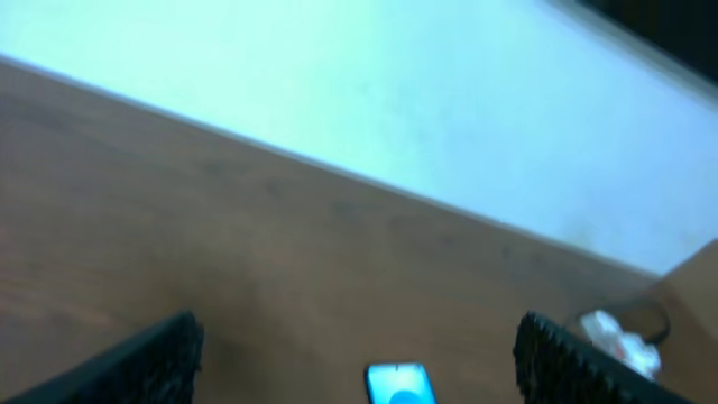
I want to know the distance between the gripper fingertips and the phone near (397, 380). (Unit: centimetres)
roughly 32.9 cm
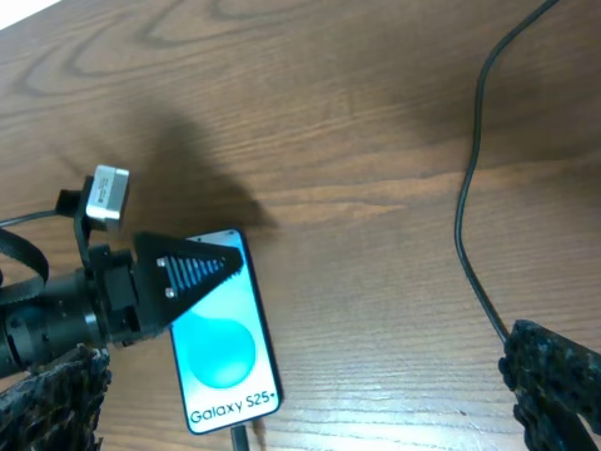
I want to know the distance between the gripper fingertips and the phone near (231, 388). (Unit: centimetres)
roughly 27.1 cm
